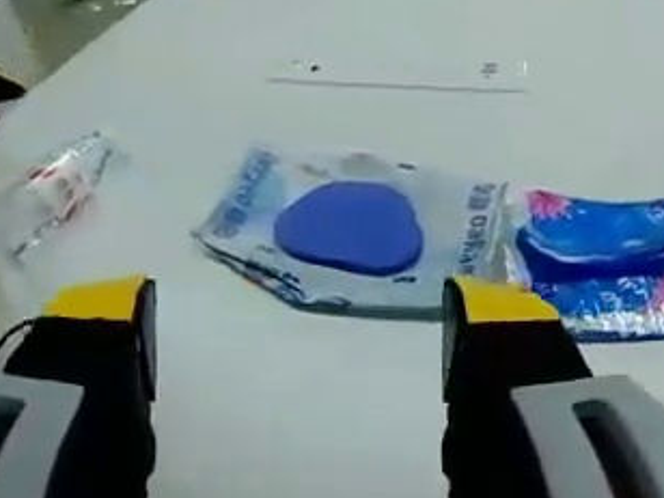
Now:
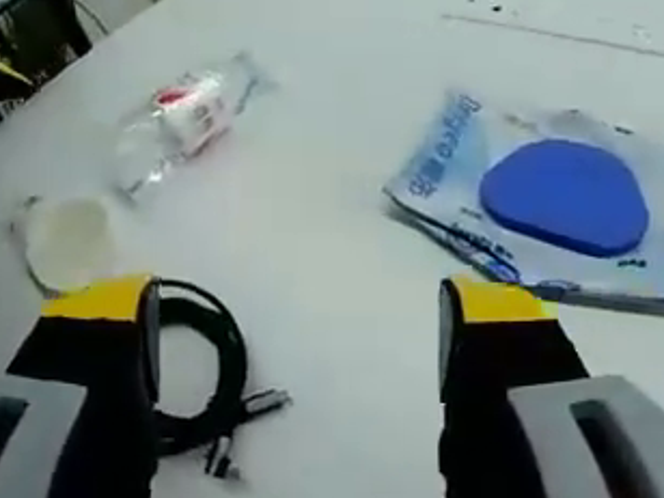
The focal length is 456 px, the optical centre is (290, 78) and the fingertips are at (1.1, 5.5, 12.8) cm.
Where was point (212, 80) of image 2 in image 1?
[69, 157]
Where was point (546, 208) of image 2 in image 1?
[329, 239]
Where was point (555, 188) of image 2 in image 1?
[338, 222]
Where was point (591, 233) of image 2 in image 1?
[367, 257]
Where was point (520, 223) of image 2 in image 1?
[307, 253]
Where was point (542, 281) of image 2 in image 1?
[319, 298]
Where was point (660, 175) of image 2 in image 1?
[439, 201]
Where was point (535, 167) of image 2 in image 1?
[322, 206]
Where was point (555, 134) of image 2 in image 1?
[343, 176]
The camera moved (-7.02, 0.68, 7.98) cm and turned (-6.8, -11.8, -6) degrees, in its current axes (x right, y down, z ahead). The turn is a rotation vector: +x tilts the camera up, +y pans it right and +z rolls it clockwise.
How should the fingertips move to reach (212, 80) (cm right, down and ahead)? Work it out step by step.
In image 1: (69, 157)
Lens distortion: too large to triangulate
Depth ≈ 36.9 cm
Right of the camera = (x − centre x) × depth ÷ focal length = (212 − 290) × 36.9 ÷ 456 = -6.3 cm
Down from the camera = (y − centre y) × depth ÷ focal length = (80 − 78) × 36.9 ÷ 456 = 0.2 cm
Offset = (right, down, depth) − fingertips = (-6.3, 0.2, 36.9) − (1.1, 5.5, 12.8) = (-7.4, -5.3, 24.1) cm
Between the fingers? no
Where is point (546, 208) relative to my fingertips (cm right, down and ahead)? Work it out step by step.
In image 1: (329, 239)
Lens distortion: too large to triangulate
Depth ≈ 22.8 cm
Right of the camera ≈ 15.0 cm
Down from the camera ≈ 7.6 cm
Offset = (right, down, depth) − fingertips = (15.0, 7.6, 22.8) − (1.1, 5.5, 12.8) = (13.9, 2.1, 10.0) cm
Between the fingers? no
